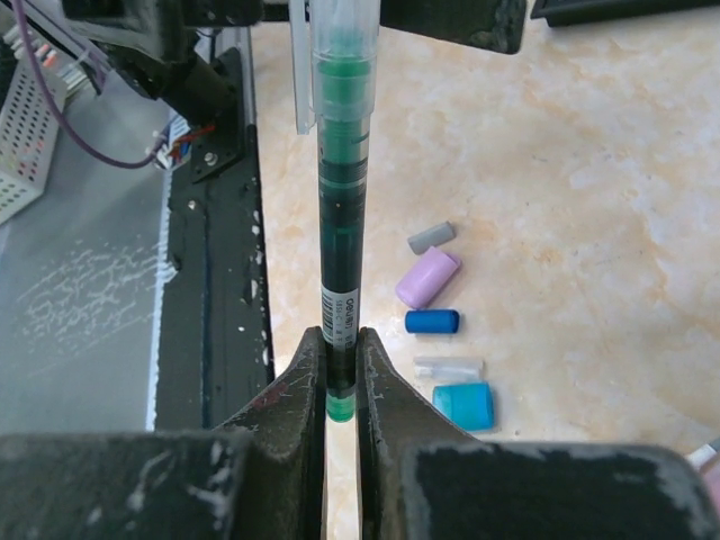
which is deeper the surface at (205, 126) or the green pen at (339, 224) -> Looks like the surface at (205, 126).
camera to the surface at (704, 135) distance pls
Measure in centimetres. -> 27.5 centimetres.
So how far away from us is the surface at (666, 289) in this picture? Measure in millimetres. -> That's 252 millimetres.
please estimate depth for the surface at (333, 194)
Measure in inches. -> Looks like 3.7 inches.
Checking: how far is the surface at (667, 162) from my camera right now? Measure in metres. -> 0.279 metres, roughly.
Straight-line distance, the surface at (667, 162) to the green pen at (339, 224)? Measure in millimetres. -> roughly 262 millimetres
